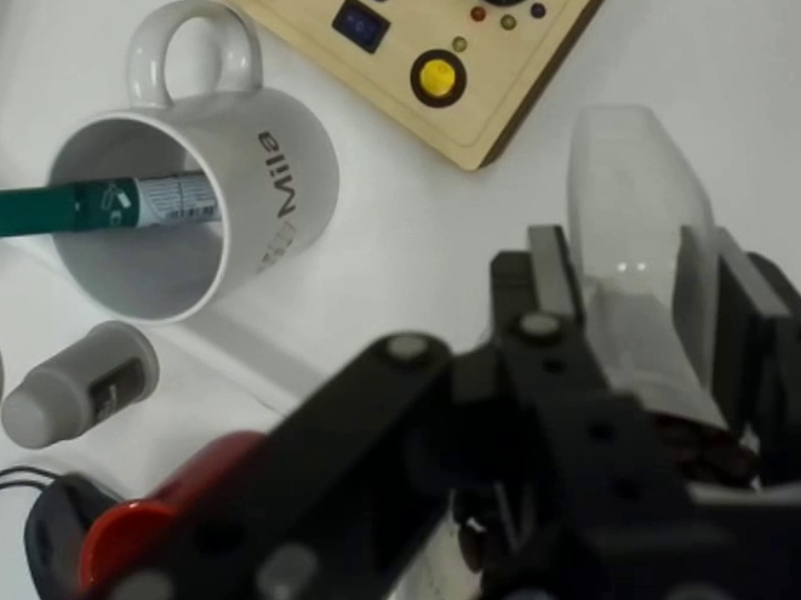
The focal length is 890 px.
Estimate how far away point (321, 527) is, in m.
0.093
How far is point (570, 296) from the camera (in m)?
0.140
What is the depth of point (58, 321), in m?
0.474
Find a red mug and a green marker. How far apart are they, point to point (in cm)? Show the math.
Red mug: at (138, 519), depth ≈ 38.5 cm
Green marker: at (106, 204), depth ≈ 33.3 cm
Difference across the image ≈ 13.8 cm
Depth difference = 38.5 − 33.3 = 5.2 cm
Straight-line distance = √(difference across the image² + depth difference²) = √(13.8² + 5.2²) = 14.7 cm
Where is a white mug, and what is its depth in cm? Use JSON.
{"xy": [241, 135], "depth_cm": 34.4}
